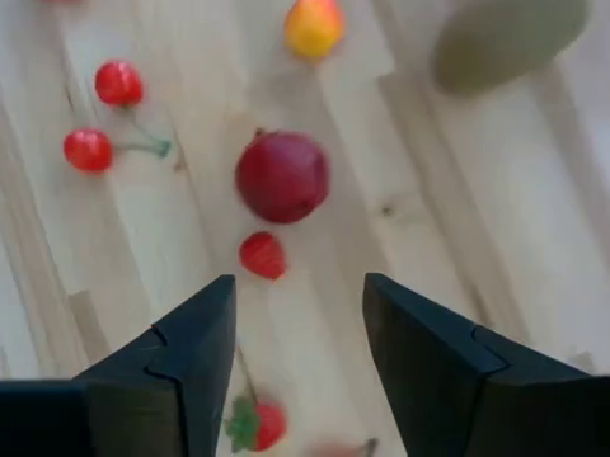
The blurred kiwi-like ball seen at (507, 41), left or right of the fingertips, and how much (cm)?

10.1 centimetres right or so.

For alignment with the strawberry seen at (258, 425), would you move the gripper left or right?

I'd say left.

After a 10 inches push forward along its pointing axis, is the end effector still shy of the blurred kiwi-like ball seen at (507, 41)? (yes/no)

No.

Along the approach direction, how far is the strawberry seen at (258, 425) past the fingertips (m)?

That'd be 0.066 metres.

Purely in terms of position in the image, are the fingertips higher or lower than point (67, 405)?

The fingertips are higher in the image.

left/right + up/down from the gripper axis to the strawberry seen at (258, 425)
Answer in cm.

Move 1.6 centimetres left and 11.4 centimetres down.

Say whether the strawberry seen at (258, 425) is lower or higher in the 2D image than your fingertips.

In the 2D image, the strawberry seen at (258, 425) appears lower than the fingertips.

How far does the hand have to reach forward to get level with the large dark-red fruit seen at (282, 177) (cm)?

9.1 centimetres forward.

